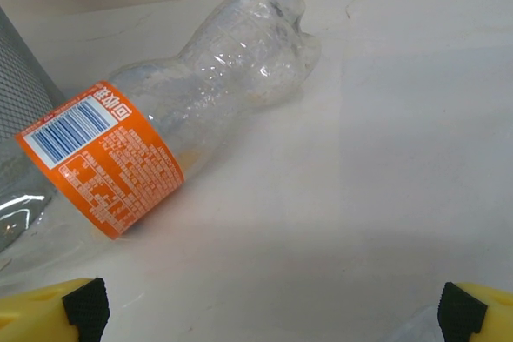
What lateral correction lines the TCP up with the bottle at column 249, row 56 (millimetres)? left 14
How big a vertical shift, in the tool frame, aims the gripper at the bottle at column 249, row 56 (millimetres)? up 44
